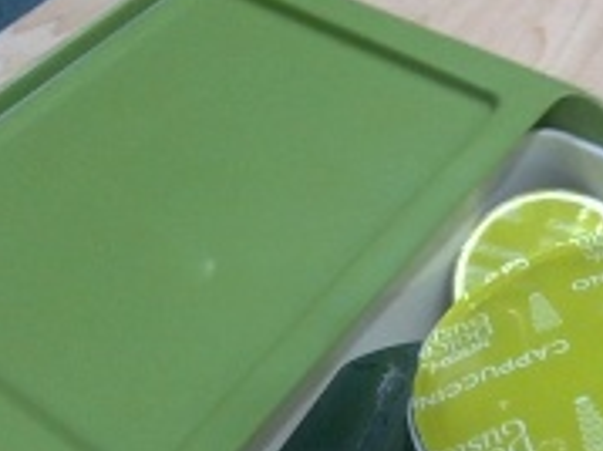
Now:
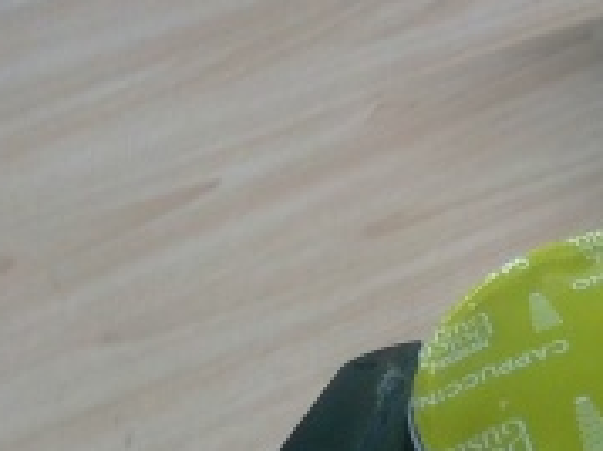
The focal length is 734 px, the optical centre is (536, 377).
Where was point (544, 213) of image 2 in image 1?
out of view
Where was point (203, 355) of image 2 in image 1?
out of view
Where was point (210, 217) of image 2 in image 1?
out of view
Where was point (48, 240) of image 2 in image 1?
out of view
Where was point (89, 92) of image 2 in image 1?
out of view
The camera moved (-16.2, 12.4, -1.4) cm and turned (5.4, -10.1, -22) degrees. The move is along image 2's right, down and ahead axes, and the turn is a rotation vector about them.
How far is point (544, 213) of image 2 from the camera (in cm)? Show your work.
Match in image 1: out of view, so can't triangulate
Depth by eye ≈ 26.6 cm
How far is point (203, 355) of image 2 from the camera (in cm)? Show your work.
Match in image 1: out of view, so can't triangulate
Depth by eye ≈ 22.7 cm
